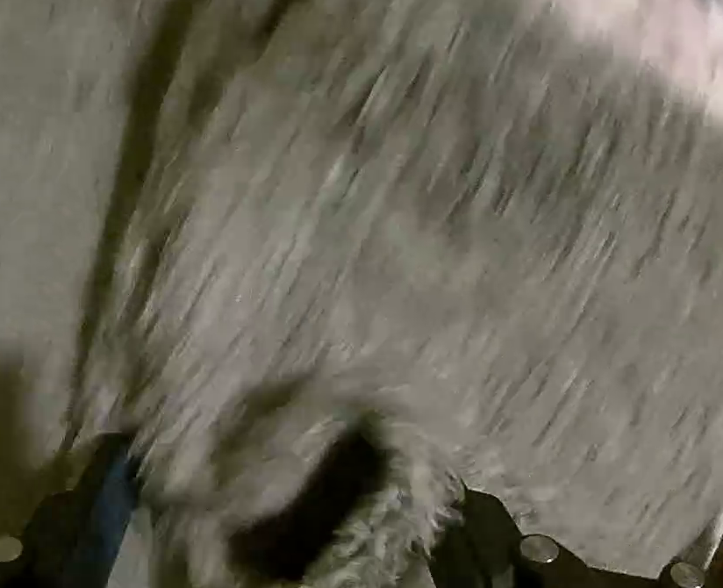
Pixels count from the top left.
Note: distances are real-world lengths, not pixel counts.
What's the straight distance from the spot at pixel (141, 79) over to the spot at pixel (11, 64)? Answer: 3.8 centimeters
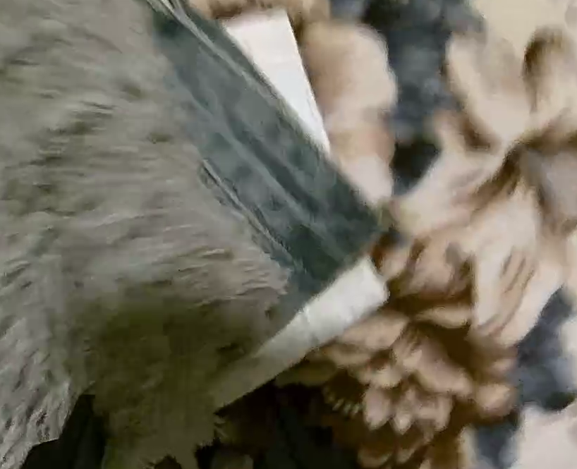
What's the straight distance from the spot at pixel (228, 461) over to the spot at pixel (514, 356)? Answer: 18.3 centimeters
